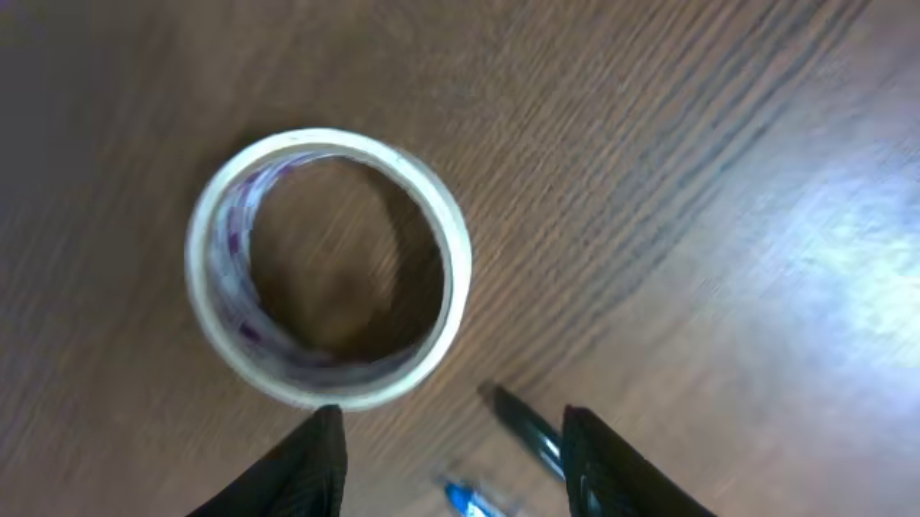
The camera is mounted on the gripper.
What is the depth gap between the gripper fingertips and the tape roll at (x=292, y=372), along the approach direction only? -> 5.7 cm
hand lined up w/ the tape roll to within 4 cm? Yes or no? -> no
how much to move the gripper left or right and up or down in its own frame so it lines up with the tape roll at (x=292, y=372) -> left 5.7 cm, then down 3.2 cm
